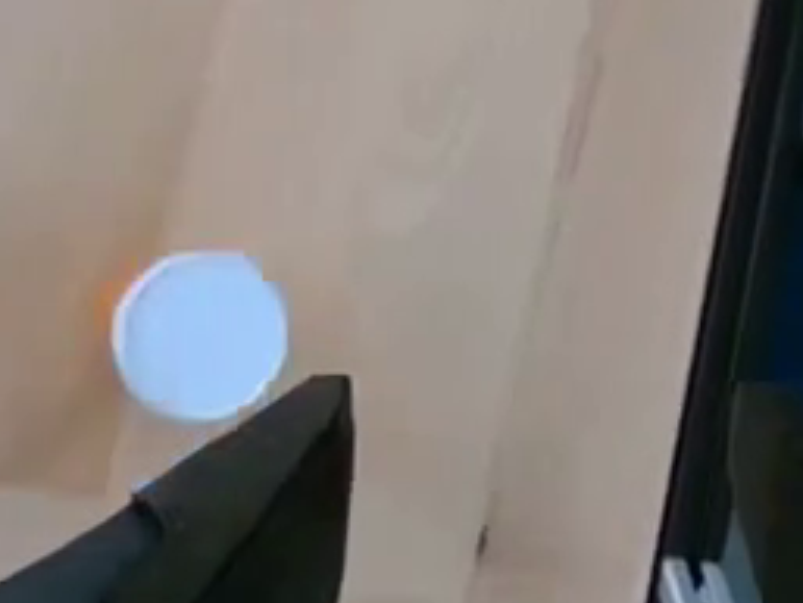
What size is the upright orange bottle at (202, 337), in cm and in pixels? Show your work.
Physical span ≈ 2.7 cm
Opposite edges: (110, 337), (289, 337)
Span in the image = 289 - 110 = 179 px
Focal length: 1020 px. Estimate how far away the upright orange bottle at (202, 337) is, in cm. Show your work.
Distance = focal length * physical span / span in the image = 1020 * 2.7 / 179 = 15.4 cm
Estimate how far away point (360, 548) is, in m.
0.242
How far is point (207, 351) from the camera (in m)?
0.160
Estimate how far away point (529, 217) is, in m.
0.258
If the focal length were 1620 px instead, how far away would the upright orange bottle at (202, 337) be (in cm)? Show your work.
Distance = focal length * physical span / span in the image = 1620 * 2.7 / 179 = 24.4 cm
